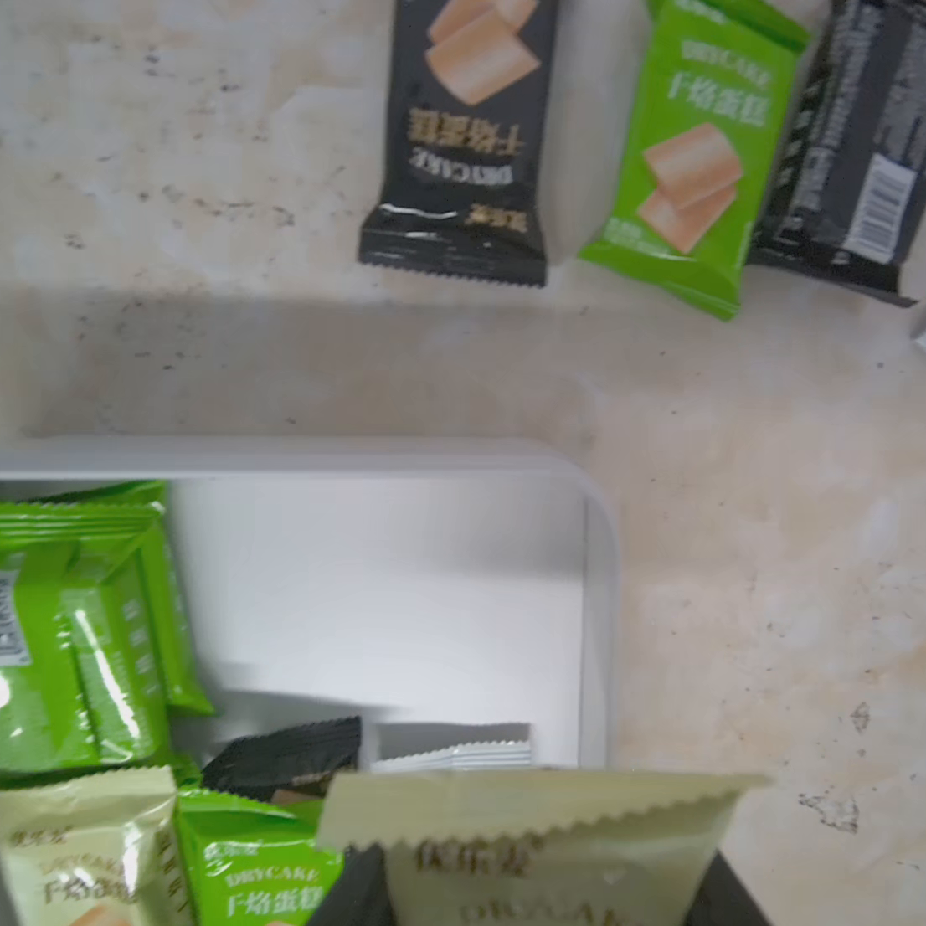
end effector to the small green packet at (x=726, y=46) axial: 12.8 cm
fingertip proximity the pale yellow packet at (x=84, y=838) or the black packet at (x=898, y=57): The pale yellow packet
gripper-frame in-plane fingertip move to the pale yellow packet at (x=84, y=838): Left 13.0 cm, down 6.5 cm
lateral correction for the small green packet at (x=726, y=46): Right
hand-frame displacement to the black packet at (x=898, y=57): Right 10.0 cm, up 11.9 cm, forward 13.1 cm
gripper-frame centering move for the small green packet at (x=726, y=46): Right 5.0 cm, up 12.1 cm
